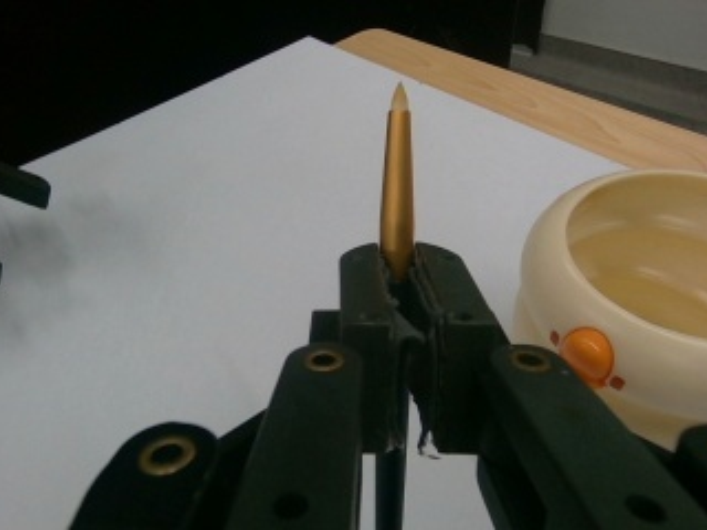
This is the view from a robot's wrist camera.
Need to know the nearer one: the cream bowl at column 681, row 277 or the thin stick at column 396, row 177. The thin stick is closer.
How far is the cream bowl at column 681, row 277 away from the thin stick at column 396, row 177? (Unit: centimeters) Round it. Close to 17 cm.
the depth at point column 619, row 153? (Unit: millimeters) That's 381 mm.
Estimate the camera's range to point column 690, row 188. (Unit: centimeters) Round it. It's 18 cm away.
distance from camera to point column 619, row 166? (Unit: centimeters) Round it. I'd say 34 cm.
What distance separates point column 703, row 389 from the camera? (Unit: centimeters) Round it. That's 14 cm.
